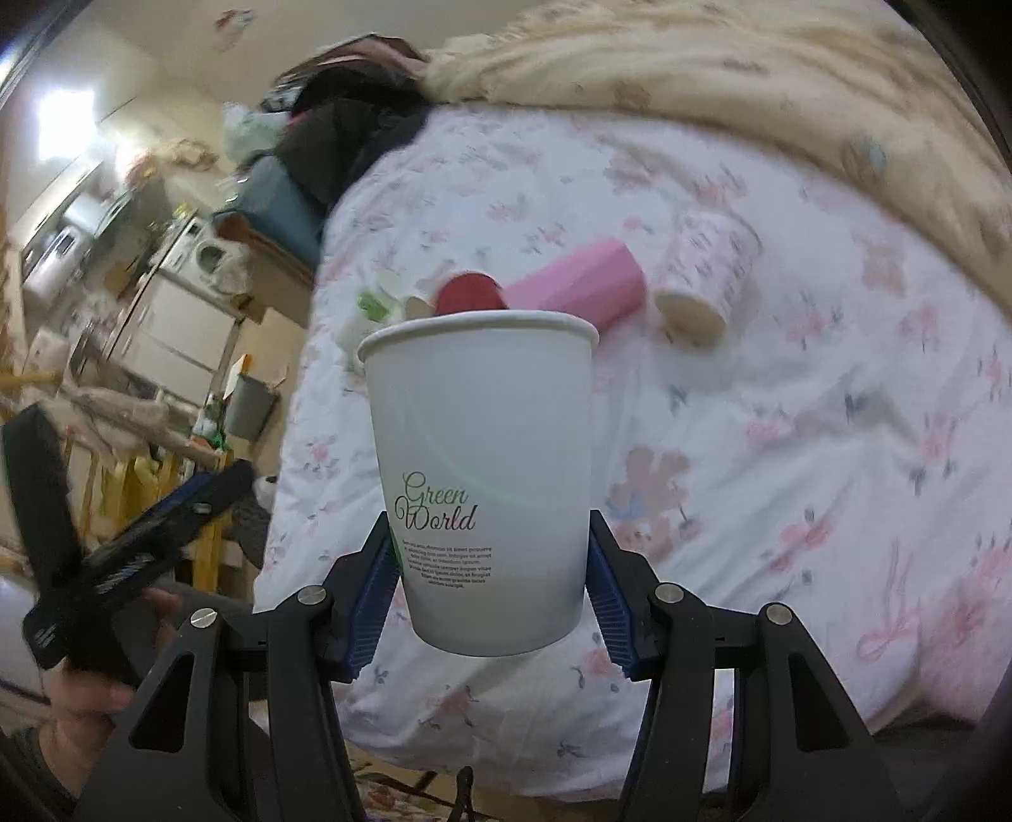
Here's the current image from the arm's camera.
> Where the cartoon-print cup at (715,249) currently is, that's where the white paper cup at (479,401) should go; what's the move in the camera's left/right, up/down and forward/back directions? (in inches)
Right by 5.5 inches, up by 4.0 inches, forward by 4.4 inches.
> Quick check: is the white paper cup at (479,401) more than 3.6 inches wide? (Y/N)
N.
